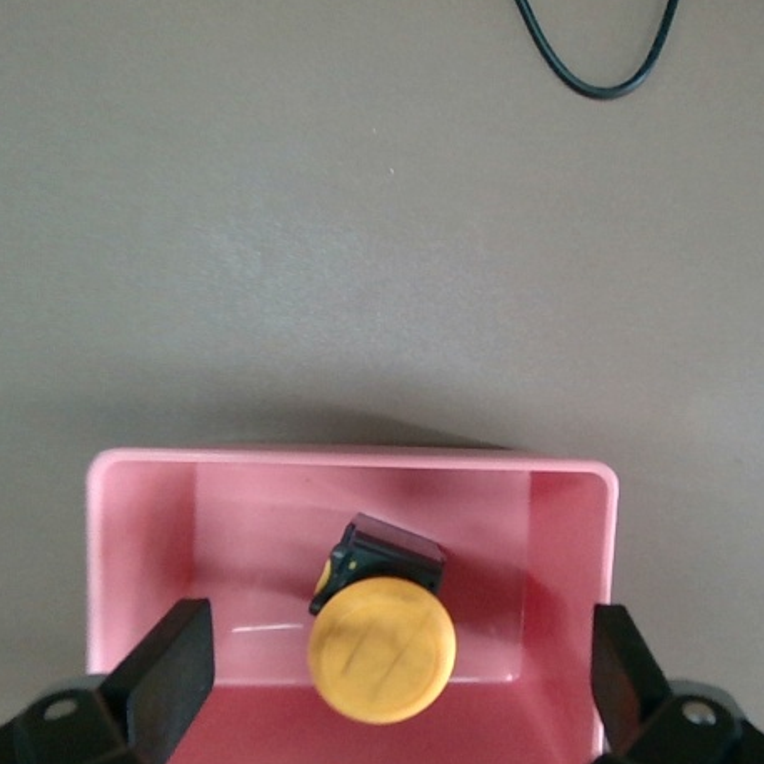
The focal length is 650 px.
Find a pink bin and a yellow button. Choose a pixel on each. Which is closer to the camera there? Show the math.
Pink bin: pixel (237, 527), depth ≈ 24.1 cm
Yellow button: pixel (382, 639), depth ≈ 16.7 cm
Depths: 16.7 < 24.1
Closer: yellow button
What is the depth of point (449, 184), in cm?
24.6
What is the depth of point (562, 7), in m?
0.247
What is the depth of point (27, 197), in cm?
22.9
